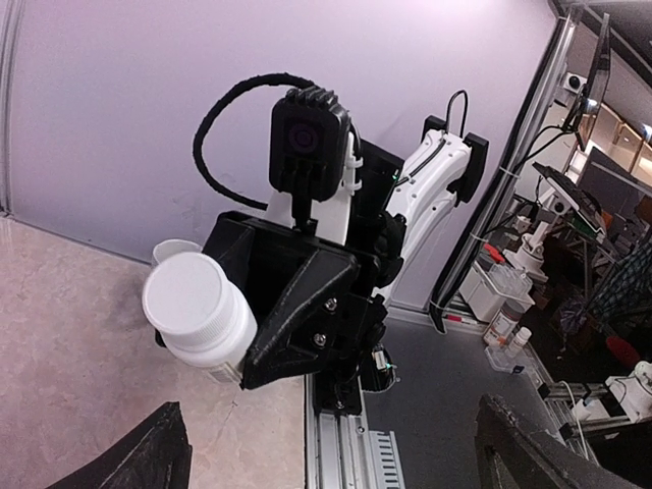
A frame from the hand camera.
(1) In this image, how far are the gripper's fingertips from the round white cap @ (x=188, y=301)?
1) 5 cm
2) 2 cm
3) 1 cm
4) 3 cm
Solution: 1)
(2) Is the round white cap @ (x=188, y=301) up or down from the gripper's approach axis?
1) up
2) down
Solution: 1)
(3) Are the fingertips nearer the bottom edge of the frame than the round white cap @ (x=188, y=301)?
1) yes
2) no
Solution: 1)
